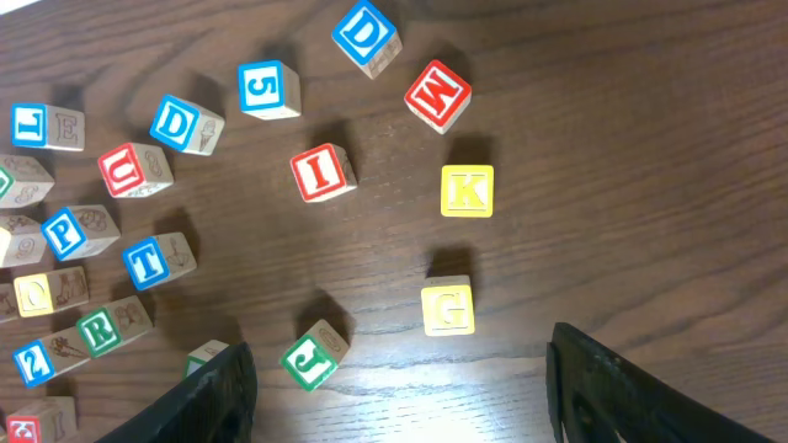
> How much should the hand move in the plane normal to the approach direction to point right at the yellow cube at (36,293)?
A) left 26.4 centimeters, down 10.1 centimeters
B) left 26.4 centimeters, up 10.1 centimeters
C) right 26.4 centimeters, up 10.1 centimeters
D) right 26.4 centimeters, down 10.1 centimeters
A
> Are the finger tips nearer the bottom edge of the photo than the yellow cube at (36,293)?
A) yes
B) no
A
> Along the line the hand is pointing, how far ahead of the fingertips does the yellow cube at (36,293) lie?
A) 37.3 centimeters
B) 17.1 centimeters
B
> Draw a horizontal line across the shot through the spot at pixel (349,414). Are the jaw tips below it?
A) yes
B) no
B
